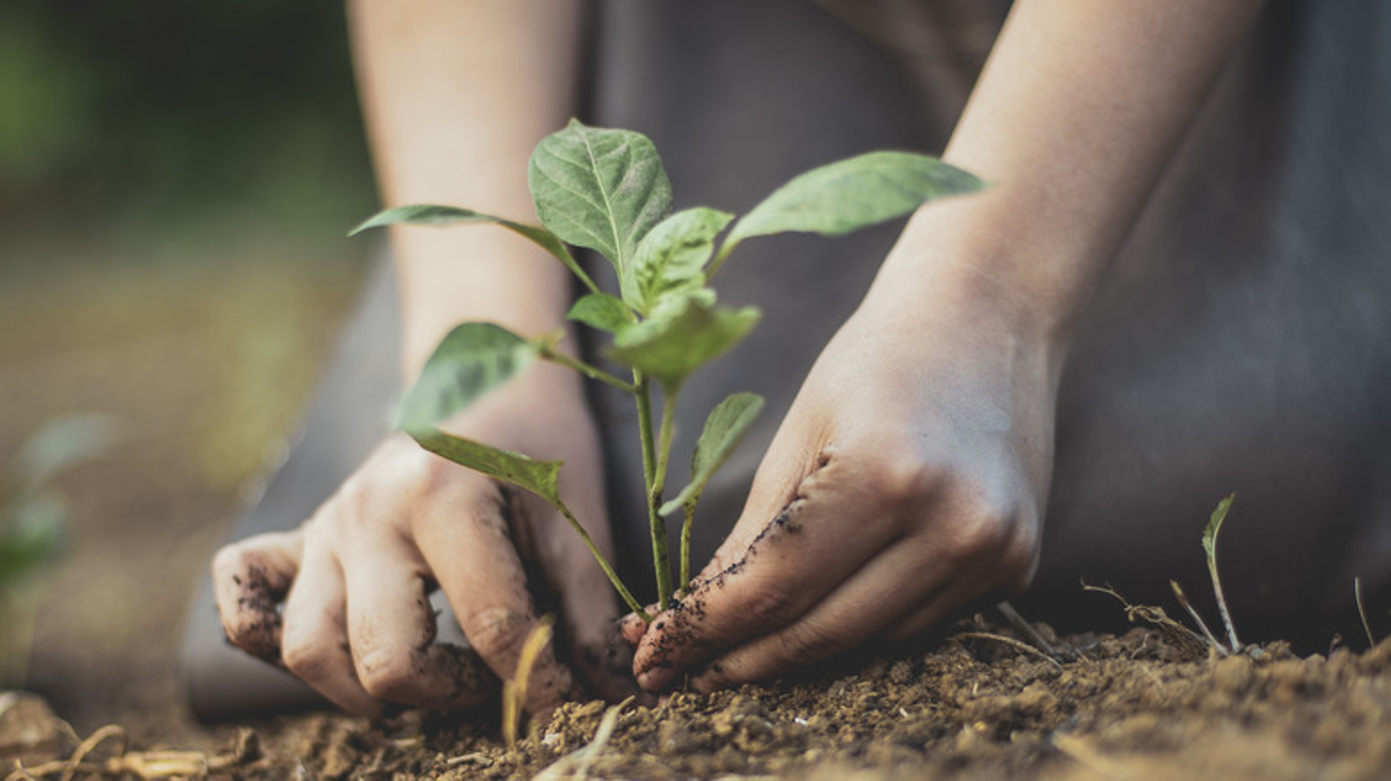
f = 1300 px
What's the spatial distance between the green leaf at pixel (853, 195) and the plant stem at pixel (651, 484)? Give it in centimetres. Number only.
11.5

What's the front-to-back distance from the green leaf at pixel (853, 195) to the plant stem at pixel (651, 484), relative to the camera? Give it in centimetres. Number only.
7.1

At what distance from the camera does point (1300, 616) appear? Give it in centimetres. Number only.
51.4

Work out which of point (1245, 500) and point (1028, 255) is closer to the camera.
point (1028, 255)

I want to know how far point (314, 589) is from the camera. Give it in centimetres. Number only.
46.6

